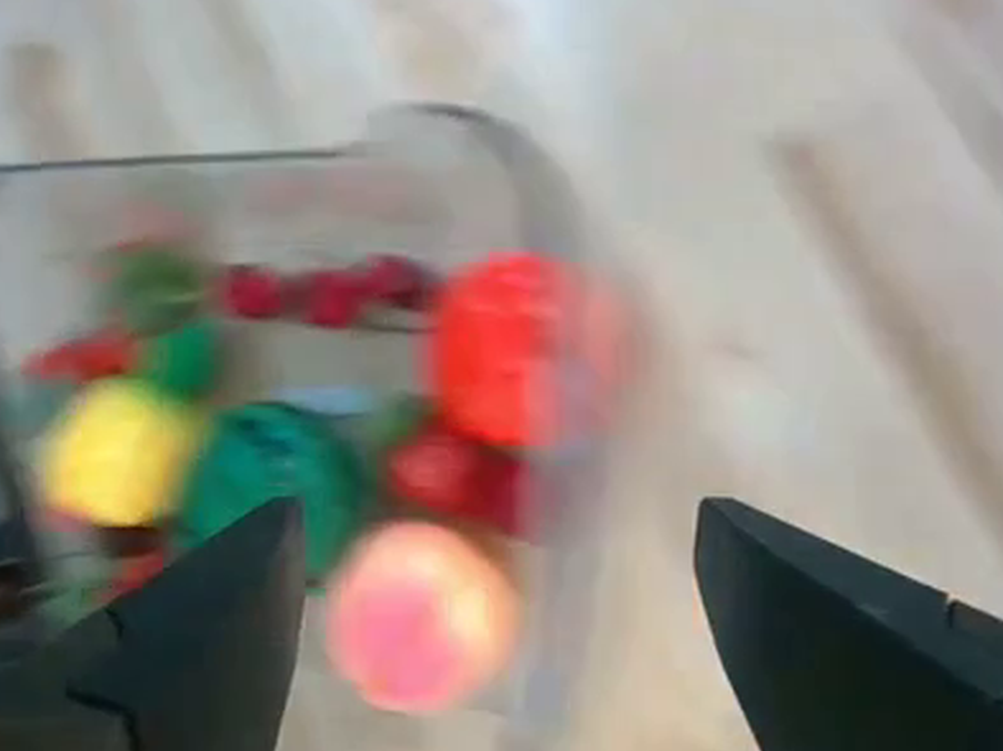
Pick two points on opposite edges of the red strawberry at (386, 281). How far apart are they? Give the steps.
Physical size ≈ 2.3 cm
Edge pixels: (362, 281), (431, 281)
Apparent size = 431 − 362 = 69 px
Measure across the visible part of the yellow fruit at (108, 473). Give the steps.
Physical size ≈ 5.2 cm
Edge pixels: (84, 521), (152, 387)
Apparent size = √((152 − 84)² + (521 − 387)²) = 150 px
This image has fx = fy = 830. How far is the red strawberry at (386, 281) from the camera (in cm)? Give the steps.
Depth = focal length × physical size / apparent size = 830 × 2.3 / 69 = 27.7 cm
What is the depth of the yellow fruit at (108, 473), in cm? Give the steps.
Depth = focal length × physical size / apparent size = 830 × 5.2 / 150 = 28.8 cm
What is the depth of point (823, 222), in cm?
22.8
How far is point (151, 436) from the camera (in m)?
0.278
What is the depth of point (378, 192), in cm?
28.9
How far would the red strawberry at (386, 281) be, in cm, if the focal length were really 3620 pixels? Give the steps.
Depth = focal length × physical size / apparent size = 3620 × 2.3 / 69 = 120.7 cm
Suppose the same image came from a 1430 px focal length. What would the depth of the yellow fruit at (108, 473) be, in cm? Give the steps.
Depth = focal length × physical size / apparent size = 1430 × 5.2 / 150 = 49.6 cm
